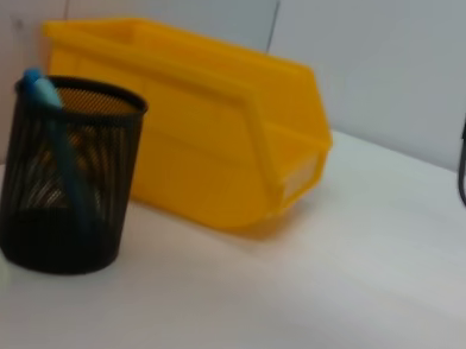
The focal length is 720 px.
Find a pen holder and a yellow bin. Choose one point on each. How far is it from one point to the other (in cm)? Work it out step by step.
Pen holder: pixel (69, 164), depth ≈ 42.4 cm
Yellow bin: pixel (235, 143), depth ≈ 52.0 cm
Gap across the image ≈ 9.8 cm
Depth gap = 52.0 − 42.4 = 9.6 cm
Distance = √(gap across the image² + depth gap²) = √(9.8² + 9.6²) = 13.7 cm
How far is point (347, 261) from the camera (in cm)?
54.7
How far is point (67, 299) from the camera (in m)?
0.414
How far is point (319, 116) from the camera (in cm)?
62.3
